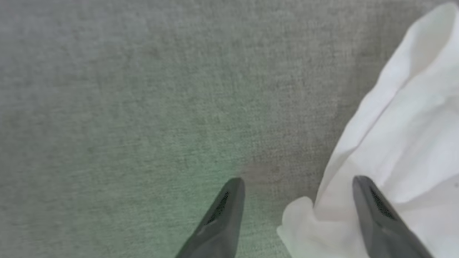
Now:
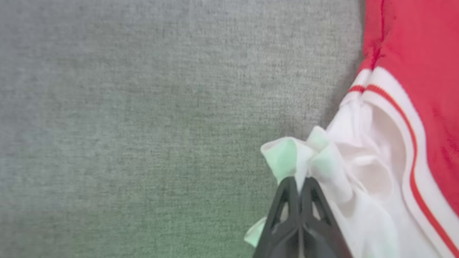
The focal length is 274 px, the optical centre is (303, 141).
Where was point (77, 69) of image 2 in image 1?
[110, 212]
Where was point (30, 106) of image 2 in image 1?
[80, 251]
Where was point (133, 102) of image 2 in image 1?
[174, 234]
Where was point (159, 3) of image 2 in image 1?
[172, 126]
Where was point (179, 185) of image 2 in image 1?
out of view
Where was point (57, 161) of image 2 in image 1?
out of view
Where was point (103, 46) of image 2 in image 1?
[127, 185]
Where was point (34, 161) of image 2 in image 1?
out of view
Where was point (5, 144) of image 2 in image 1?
out of view
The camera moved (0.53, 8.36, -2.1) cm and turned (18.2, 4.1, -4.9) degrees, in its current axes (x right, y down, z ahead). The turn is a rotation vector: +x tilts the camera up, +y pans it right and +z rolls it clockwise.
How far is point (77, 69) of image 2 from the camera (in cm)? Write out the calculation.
In image 1: (110, 212)
Lens distortion: too large to triangulate
Depth ≈ 11.0 cm
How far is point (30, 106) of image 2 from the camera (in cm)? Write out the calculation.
In image 1: (80, 251)
Lens distortion: too large to triangulate
Depth ≈ 10.6 cm
